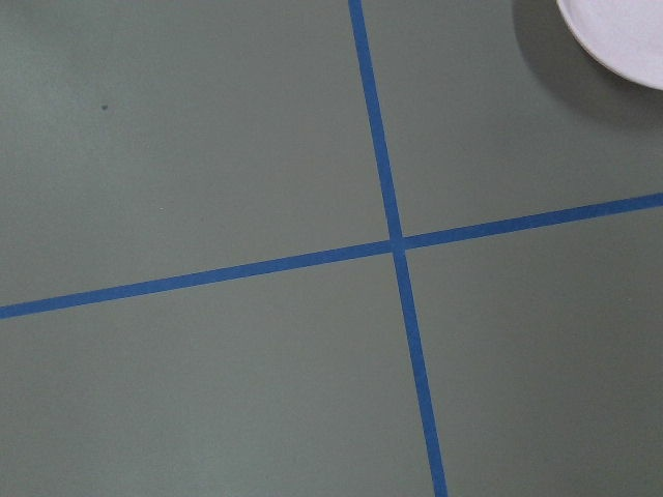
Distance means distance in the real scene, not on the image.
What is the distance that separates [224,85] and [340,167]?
0.116 m

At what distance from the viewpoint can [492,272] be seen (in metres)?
0.374

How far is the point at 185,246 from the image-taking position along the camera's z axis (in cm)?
39.3

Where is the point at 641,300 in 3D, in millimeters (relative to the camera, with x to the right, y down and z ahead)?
(237, 38, 366)

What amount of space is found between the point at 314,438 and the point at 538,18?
1.225ft

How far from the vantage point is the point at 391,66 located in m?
0.379

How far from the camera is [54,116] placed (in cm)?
40.1

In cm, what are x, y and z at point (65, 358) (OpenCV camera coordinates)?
(-22.3, 9.1, 40.2)

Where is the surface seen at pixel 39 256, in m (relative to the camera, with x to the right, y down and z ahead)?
(-0.245, 0.005, 0.403)

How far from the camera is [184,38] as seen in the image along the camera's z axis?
39.2 cm

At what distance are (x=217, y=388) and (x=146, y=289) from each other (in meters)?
0.100

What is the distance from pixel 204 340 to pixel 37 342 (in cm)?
14.4

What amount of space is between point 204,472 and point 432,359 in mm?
208

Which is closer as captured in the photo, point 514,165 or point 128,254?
point 514,165

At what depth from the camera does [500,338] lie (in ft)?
1.228

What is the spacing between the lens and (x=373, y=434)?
0.383m

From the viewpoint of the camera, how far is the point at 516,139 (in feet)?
1.220

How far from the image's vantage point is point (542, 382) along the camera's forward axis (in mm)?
372

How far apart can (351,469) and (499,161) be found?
270mm
